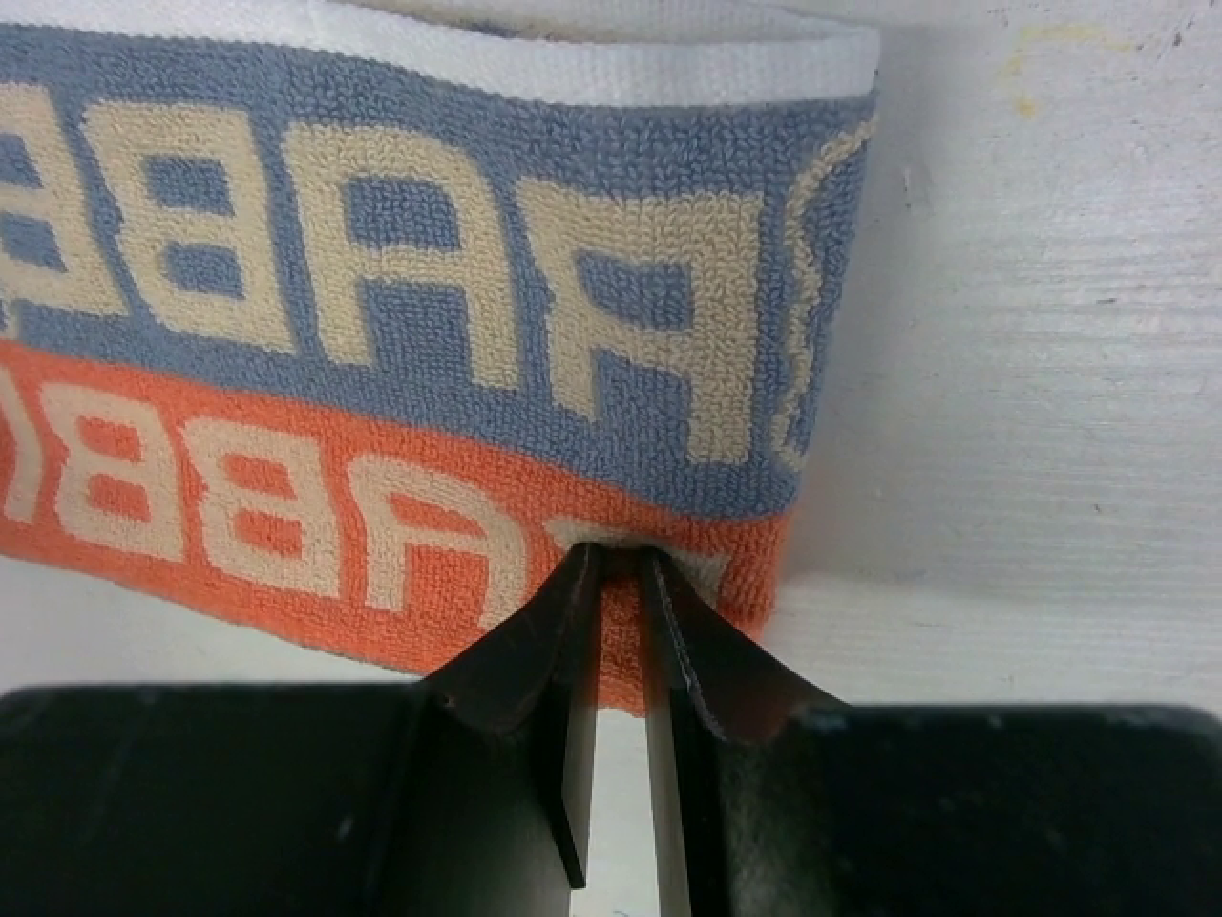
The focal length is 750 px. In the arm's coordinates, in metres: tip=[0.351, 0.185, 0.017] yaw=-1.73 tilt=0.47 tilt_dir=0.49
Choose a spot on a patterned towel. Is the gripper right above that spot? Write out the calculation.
Patterned towel: at (401, 300)
Where the gripper would land: (619, 560)
Error right in the picture ≈ -0.035 m
Error up in the picture ≈ 0.051 m
Picture right, in the arm's axes = (cos(yaw), sin(yaw)) = (cos(-1.73), sin(-1.73)) = (-0.159, -0.987)
Picture up, in the arm's axes = (-sin(yaw), cos(yaw)) = (0.987, -0.159)
Move = error right · picture right + error up · picture up = -0.035 · (-0.159, -0.987) + 0.051 · (0.987, -0.159) = (0.056, 0.026) m
Target = tip + move = (0.351, 0.185) + (0.056, 0.026) = (0.407, 0.211) m
Length of the move = √(0.056² + 0.026²) = 0.062 m
Lined up (within 0.02 m)? 0.062 ≥ 0.02, so no
